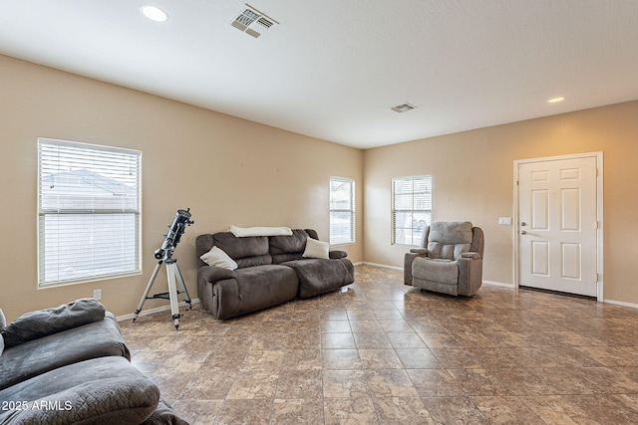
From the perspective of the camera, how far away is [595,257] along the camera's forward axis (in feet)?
12.8

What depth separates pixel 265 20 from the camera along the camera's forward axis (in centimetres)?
212

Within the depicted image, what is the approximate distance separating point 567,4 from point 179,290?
4620 millimetres

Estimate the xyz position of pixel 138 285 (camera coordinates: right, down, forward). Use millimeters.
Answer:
(-2151, 865, 3338)

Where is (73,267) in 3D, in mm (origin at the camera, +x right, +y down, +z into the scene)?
(-2568, 573, 2934)

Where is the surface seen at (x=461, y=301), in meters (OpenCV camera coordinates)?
(1.98, 1.24, 3.91)

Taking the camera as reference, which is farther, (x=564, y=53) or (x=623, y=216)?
(x=623, y=216)

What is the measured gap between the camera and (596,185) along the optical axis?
388 centimetres

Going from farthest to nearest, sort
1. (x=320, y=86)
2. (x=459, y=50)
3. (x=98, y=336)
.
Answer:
(x=320, y=86) → (x=459, y=50) → (x=98, y=336)

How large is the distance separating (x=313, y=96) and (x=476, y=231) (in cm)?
320

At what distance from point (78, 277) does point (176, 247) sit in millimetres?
1008

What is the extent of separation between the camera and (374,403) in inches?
71.8

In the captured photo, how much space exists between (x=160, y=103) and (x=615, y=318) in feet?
19.7

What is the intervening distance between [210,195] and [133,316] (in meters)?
1.73

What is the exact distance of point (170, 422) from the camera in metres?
1.04

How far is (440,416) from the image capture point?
5.59ft

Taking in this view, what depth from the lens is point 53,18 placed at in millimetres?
2109

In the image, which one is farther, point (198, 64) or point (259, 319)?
point (259, 319)

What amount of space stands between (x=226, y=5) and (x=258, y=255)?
120 inches

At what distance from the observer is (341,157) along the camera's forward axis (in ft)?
19.9

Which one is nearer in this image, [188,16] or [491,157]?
[188,16]

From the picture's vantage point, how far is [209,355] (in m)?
2.43

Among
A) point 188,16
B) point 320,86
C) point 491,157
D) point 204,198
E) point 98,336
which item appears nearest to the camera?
point 98,336
